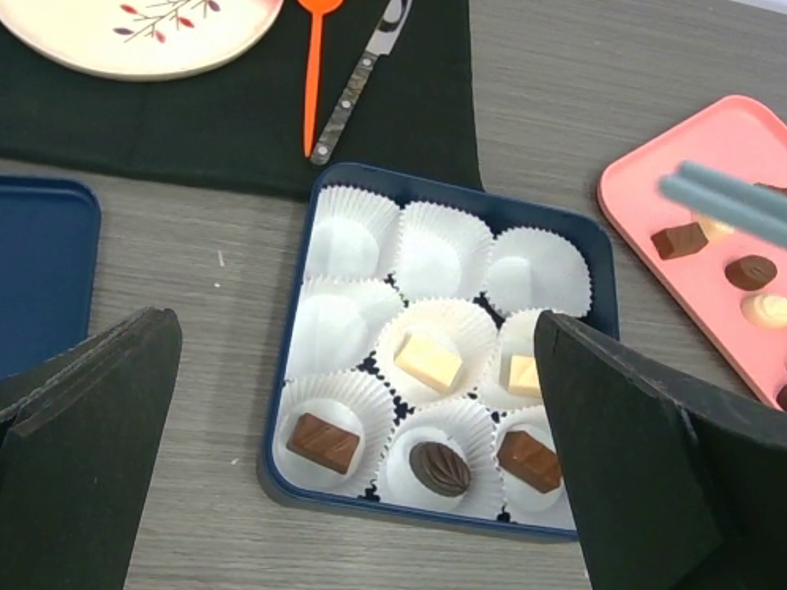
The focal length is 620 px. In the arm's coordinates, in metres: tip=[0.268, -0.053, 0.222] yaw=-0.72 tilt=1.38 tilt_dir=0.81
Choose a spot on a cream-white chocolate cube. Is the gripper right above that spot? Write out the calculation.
Cream-white chocolate cube: at (436, 366)
Where the gripper would land: (277, 466)
Error right in the picture ≈ 0.085 m
Error up in the picture ≈ 0.055 m
Picture right, in the arm's axes = (cos(yaw), sin(yaw)) = (cos(-0.72), sin(-0.72)) = (0.752, -0.659)
Picture up, in the arm's axes = (-sin(yaw), cos(yaw)) = (0.659, 0.752)
Move = error right * picture right + error up * picture up = 0.085 * (0.752, -0.659) + 0.055 * (0.659, 0.752) = (0.100, -0.015) m
Goal = tip + move = (0.268, -0.053) + (0.100, -0.015) = (0.368, -0.068) m
Distance to move = sqrt(0.100^2 + (-0.015)^2) = 0.101 m
Lined up (within 0.02 m)? 0.101 >= 0.02, so no
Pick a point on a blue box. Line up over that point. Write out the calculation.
Blue box: at (503, 214)
Where the gripper would land: (277, 466)
Error right in the picture ≈ 0.126 m
Error up in the picture ≈ 0.148 m
Picture right, in the arm's axes = (cos(yaw), sin(yaw)) = (cos(-0.72), sin(-0.72)) = (0.752, -0.659)
Picture up, in the arm's axes = (-sin(yaw), cos(yaw)) = (0.659, 0.752)
Move = error right * picture right + error up * picture up = 0.126 * (0.752, -0.659) + 0.148 * (0.659, 0.752) = (0.192, 0.028) m
Goal = tip + move = (0.268, -0.053) + (0.192, 0.028) = (0.460, -0.025) m
Distance to move = sqrt(0.192^2 + 0.028^2) = 0.194 m
Lined up to begin with (within 0.02 m)? 0.194 >= 0.02, so no
